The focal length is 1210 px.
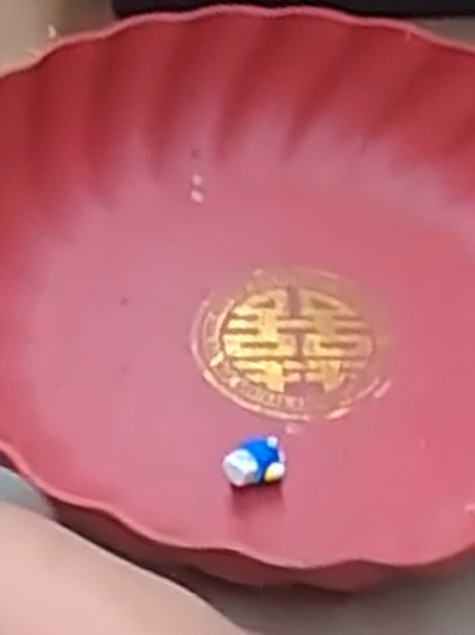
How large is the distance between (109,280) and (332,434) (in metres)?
0.100

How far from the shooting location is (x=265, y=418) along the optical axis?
0.389m

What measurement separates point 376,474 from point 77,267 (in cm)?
13.2

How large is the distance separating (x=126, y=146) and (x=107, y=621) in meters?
0.272

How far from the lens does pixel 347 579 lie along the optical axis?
11.68 inches

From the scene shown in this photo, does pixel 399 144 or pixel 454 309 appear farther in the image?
pixel 399 144

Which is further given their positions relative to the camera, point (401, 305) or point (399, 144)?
point (399, 144)

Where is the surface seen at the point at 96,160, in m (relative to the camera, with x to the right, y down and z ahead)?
(-0.051, -0.056, 0.457)

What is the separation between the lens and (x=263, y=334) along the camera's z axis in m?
0.412

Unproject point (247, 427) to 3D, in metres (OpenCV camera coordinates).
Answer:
(0.003, 0.035, 0.384)

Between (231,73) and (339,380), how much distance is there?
0.454 feet

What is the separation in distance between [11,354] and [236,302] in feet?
0.263

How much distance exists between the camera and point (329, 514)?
1.198 feet

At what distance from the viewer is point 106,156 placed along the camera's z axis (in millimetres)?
460

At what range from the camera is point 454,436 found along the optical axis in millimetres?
391

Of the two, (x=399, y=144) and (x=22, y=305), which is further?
(x=399, y=144)

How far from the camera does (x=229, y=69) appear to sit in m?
0.472

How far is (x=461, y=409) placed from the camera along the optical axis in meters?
0.400

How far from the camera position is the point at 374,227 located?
0.465 m

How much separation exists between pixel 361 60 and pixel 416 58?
2.0 centimetres

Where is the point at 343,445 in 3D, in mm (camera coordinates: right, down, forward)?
(34, 41, 384)
